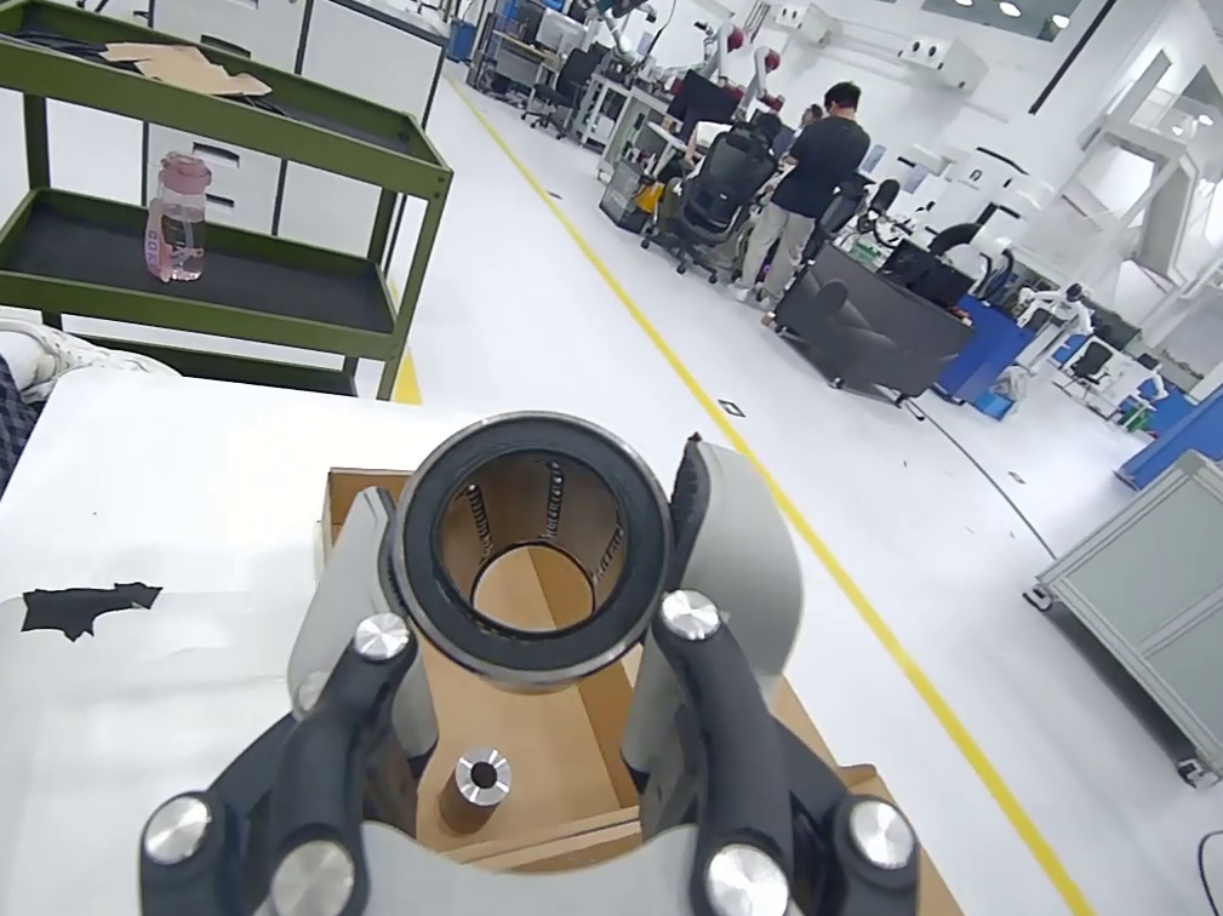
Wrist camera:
> Give me the longest visible dimension of the cylindrical bearing at (475, 790). In millimeters, please.
about 62 millimetres
> What does the cylindrical bearing at (475, 790) measure across in millimeters?
about 37 millimetres
